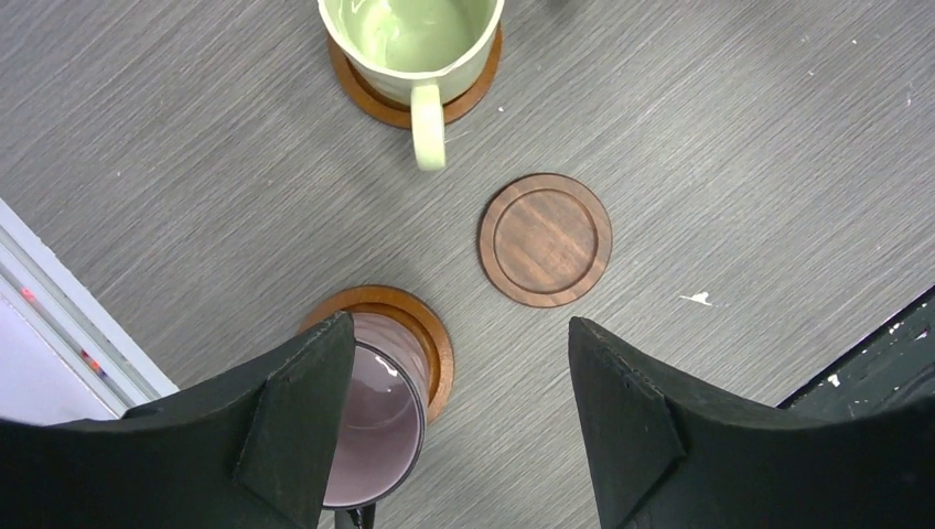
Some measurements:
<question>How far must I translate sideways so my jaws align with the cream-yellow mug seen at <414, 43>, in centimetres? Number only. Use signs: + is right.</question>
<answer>-3.1</answer>
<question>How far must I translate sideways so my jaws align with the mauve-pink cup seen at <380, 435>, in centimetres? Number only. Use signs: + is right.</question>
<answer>-5.3</answer>
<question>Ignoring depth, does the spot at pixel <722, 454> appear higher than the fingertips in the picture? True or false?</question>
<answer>false</answer>
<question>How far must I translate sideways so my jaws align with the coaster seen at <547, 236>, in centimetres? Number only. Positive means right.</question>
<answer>+5.6</answer>
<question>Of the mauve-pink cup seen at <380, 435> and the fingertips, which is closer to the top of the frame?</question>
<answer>the fingertips</answer>
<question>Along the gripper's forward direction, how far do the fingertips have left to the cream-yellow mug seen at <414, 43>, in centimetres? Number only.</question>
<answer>21.7</answer>
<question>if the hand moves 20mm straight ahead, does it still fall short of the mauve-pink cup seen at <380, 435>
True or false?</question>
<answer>true</answer>
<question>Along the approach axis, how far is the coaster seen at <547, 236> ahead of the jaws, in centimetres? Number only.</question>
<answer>13.8</answer>
